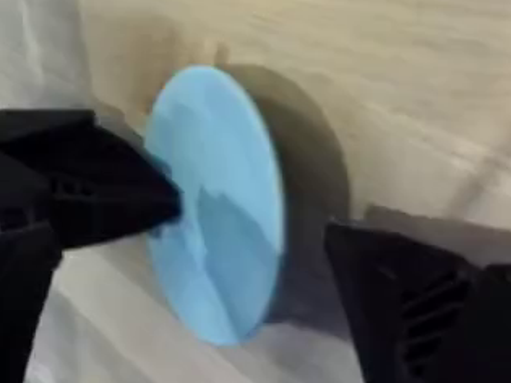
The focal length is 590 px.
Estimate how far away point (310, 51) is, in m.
0.228
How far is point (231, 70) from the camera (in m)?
0.256
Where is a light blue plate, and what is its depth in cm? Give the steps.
Location: (216, 250)
Opposite edges: (210, 68), (222, 343)
Size in the image = sqrt((222 - 210)**2 + (343 - 68)**2) = 275 px
Real size ~ 11.1 cm
Distance = focal length * real size / size in the image = 590 * 11.1 / 275 = 23.8 cm
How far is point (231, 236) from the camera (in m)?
0.237
